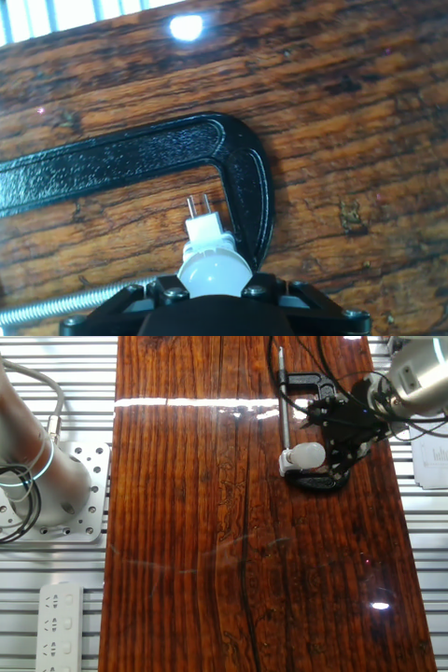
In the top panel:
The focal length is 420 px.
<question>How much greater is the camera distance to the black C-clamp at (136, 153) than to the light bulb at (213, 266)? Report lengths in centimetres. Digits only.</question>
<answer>10.6</answer>
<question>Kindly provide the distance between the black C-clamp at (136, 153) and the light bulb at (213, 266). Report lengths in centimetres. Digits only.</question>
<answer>14.2</answer>
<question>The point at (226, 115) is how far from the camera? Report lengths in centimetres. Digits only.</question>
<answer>34.4</answer>
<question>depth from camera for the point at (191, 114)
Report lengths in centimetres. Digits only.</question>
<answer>34.5</answer>
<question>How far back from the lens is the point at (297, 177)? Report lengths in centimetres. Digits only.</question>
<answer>35.6</answer>
